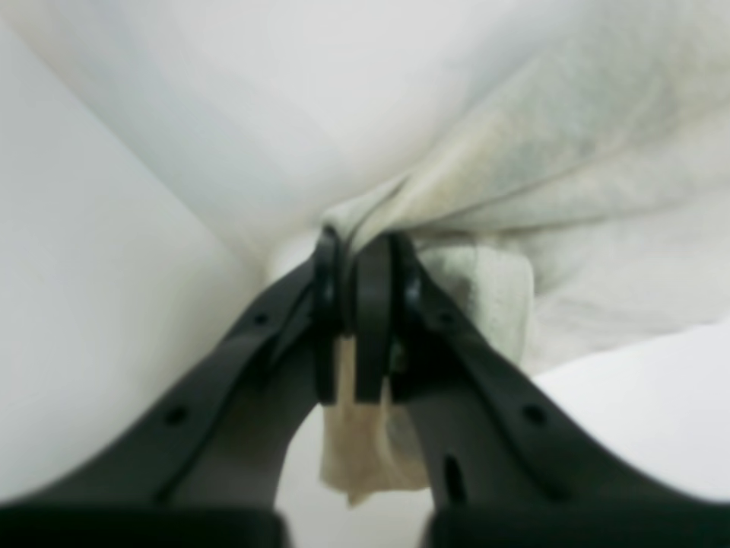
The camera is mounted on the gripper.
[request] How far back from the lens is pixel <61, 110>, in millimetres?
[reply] 494 mm.
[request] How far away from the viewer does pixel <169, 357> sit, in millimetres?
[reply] 544 mm.
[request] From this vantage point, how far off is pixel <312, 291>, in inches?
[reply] 3.7 in.
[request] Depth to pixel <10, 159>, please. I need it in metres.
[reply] 0.439 m.
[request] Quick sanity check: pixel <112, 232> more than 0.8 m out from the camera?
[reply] No.
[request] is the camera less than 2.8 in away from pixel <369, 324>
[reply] No.
